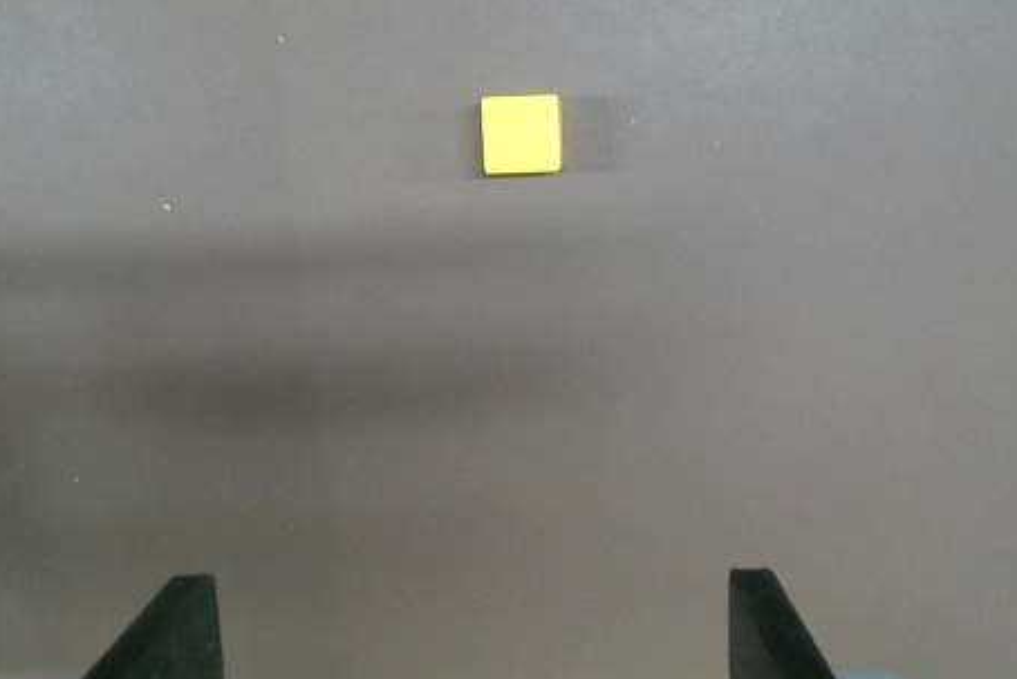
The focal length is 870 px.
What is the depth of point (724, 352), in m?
0.630
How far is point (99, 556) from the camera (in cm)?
70.9
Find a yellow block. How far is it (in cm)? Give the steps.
Position in the image: (518, 122)
Edges: (482, 135), (561, 135)
Size in the image = 561 - 482 = 79 px
True size ≈ 5.3 cm
Depth = focal length · true size / size in the image = 870 · 5.3 / 79 = 58.4 cm
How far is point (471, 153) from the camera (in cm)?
62.0
